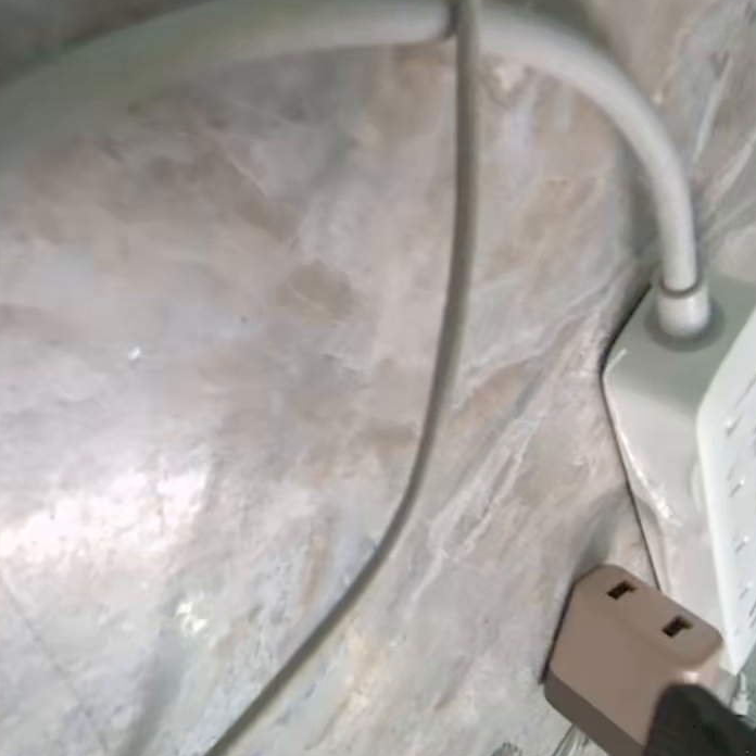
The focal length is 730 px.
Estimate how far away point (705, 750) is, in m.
0.08
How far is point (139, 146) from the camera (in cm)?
9.1
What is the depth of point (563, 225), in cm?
15.8
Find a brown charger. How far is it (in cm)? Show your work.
Position in the image: (639, 647)
Edges: (579, 728), (666, 596)
Size in pixels = √((666 - 579)² + (728 - 596)²) = 158 px
Real size ≈ 4.9 cm
Depth = focal length × real size / size in pixels = 730 × 4.9 / 158 = 22.6 cm
